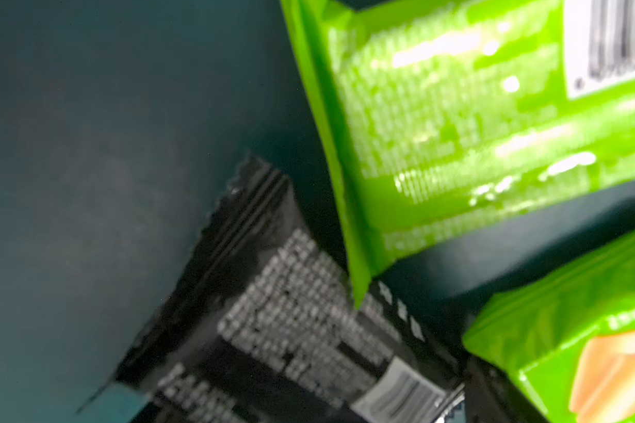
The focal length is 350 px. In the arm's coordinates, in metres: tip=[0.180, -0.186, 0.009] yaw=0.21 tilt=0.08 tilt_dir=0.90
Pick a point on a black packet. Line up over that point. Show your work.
Black packet: pixel (295, 358)
Going straight down, the gripper lands at: (341, 372)
Offset right in the image ≈ -0.011 m
Offset up in the image ≈ 0.025 m
Image right, in the arm's axes = (cos(yaw), sin(yaw)) = (cos(0.21), sin(0.21)) = (0.978, 0.208)
Image up, in the arm's axes = (-sin(yaw), cos(yaw)) = (-0.208, 0.978)
Move = offset right · image right + offset up · image up = -0.011 · (0.978, 0.208) + 0.025 · (-0.208, 0.978) = (-0.016, 0.022) m
Goal = tip + move = (0.180, -0.186) + (-0.016, 0.022) = (0.164, -0.164) m
Length of the move = √((-0.016)² + 0.022²) = 0.027 m
Lined up to begin with (within 0.02 m)? 0.027 ≥ 0.02, so no
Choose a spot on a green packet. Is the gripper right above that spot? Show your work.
Green packet: pixel (495, 92)
Going straight down, the gripper lands at: (341, 372)
Offset right in the image ≈ 0.022 m
Offset up in the image ≈ 0.074 m
Image right, in the arm's axes = (cos(yaw), sin(yaw)) = (cos(0.21), sin(0.21)) = (0.978, 0.208)
Image up, in the arm's axes = (-sin(yaw), cos(yaw)) = (-0.208, 0.978)
Move = offset right · image right + offset up · image up = 0.022 · (0.978, 0.208) + 0.074 · (-0.208, 0.978) = (0.006, 0.077) m
Goal = tip + move = (0.180, -0.186) + (0.006, 0.077) = (0.186, -0.109) m
Length of the move = √(0.006² + 0.077²) = 0.077 m
Lined up (within 0.02 m)? 0.077 ≥ 0.02, so no
